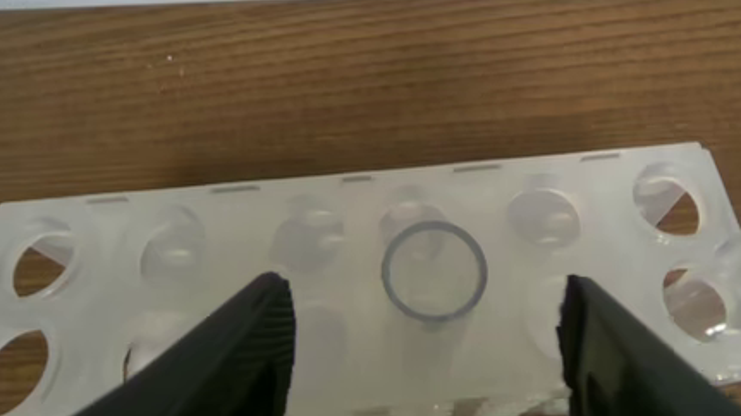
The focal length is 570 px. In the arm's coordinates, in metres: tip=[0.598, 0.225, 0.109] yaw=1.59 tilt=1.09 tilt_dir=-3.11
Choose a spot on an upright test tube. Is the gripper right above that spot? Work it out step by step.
Upright test tube: pixel (435, 272)
Spot straight below the gripper: (428, 351)
Gap right in the picture: about 0.001 m
Gap up in the picture: about 0.018 m
Picture right, in the arm's axes = (cos(yaw), sin(yaw)) = (cos(1.59), sin(1.59)) = (-0.019, 1.000)
Picture up, in the arm's axes = (-sin(yaw), cos(yaw)) = (-1.000, -0.019)
Move = gap right * picture right + gap up * picture up = 0.001 * (-0.019, 1.000) + 0.018 * (-1.000, -0.019) = (-0.018, 0.001) m
Target = tip + move = (0.598, 0.225) + (-0.018, 0.001) = (0.580, 0.226) m
Length of the move = sqrt((-0.018)^2 + 0.001^2) = 0.018 m
Lined up (within 0.02 m)? 0.018 < 0.02, so yes
